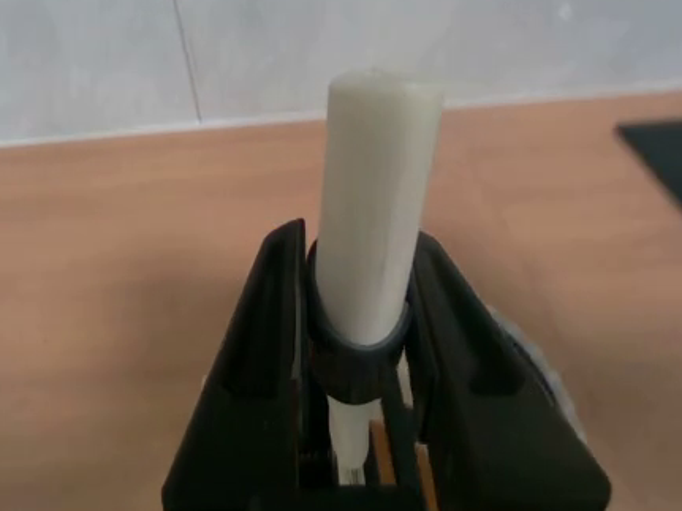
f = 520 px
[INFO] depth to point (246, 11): 0.585 meters
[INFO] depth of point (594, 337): 0.445 meters
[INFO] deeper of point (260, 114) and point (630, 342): Point (260, 114)
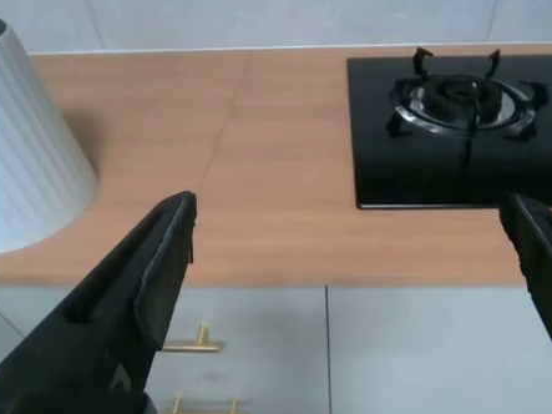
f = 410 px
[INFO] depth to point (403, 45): 0.838 meters
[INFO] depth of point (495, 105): 0.601 meters
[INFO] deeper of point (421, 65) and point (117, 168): Point (421, 65)
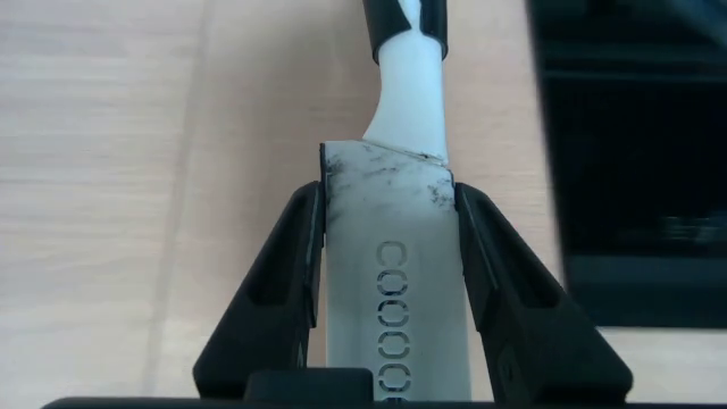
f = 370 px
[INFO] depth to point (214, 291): 0.192 meters
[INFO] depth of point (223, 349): 0.071 meters
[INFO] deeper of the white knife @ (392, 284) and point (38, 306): Point (38, 306)
